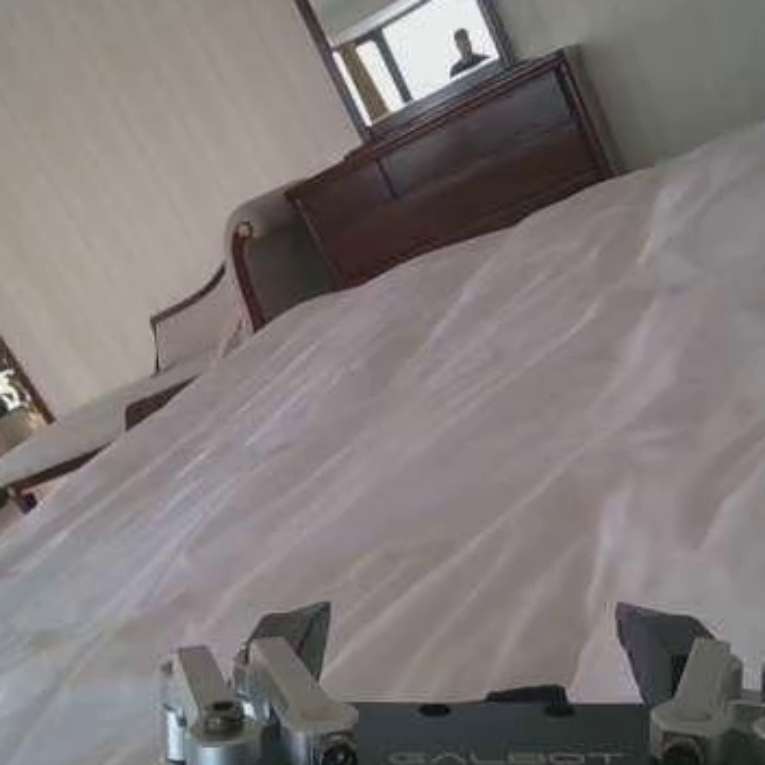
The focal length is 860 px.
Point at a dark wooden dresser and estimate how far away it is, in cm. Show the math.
Pixel: (511, 146)
Edges: (312, 241), (589, 108)
Span in pixels = √((589 - 312)² + (241 - 108)²) = 307 px
Real span ≈ 113.9 cm
Depth = focal length · real span / span in pixels = 860 · 113.9 / 307 = 319.1 cm
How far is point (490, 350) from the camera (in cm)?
85.9
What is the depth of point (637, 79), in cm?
322.3
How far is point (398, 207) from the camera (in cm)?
318.2
